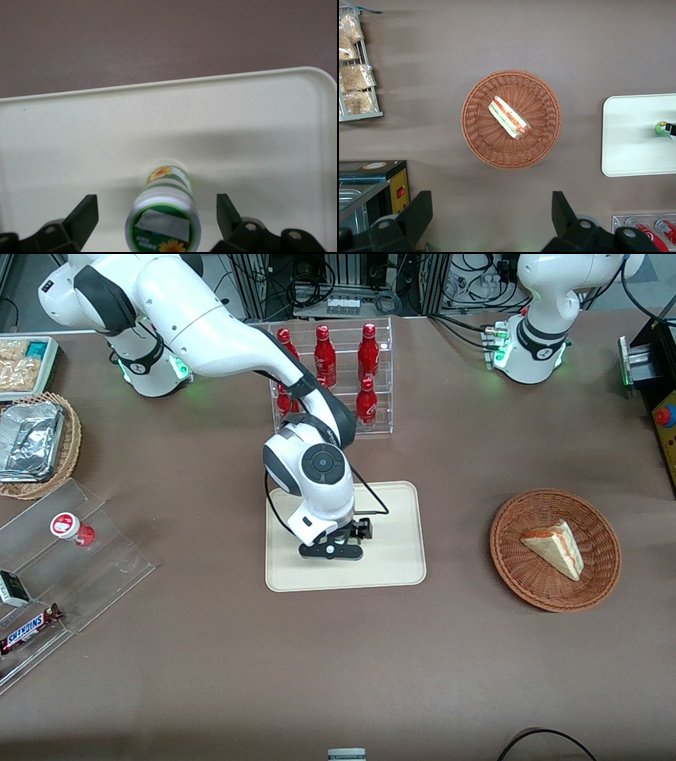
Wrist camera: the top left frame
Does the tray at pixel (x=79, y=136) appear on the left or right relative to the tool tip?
left
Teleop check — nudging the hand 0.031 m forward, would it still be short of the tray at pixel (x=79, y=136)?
yes
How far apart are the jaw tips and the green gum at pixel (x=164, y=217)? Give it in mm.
20 mm
